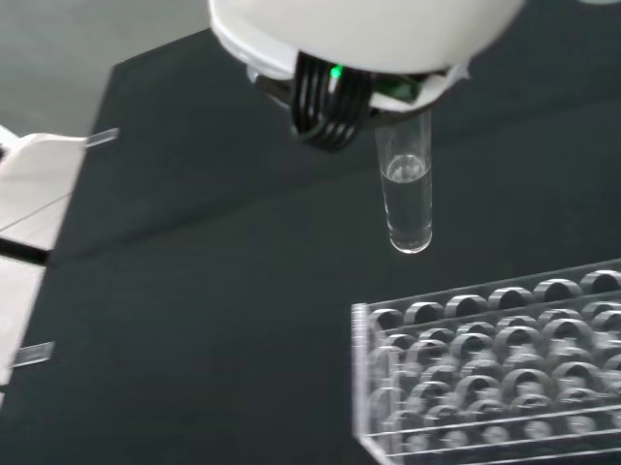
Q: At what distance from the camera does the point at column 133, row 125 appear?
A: Looks like 71.2 cm.
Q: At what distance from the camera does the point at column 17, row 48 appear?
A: Looks like 117.6 cm.
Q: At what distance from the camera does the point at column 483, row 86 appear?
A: Looks like 53.5 cm.
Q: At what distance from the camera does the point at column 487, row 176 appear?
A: Looks like 47.6 cm.
